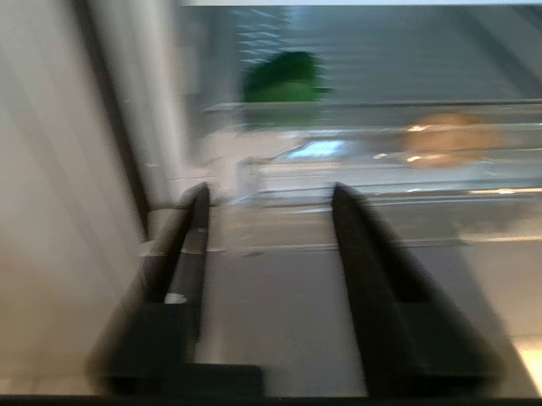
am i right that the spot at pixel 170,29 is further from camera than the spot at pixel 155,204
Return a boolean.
false

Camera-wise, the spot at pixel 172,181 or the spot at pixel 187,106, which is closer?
the spot at pixel 187,106

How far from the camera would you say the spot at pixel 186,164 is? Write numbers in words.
thirty-seven centimetres

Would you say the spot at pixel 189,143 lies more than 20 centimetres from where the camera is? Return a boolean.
true

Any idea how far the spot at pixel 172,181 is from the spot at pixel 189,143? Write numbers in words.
five centimetres

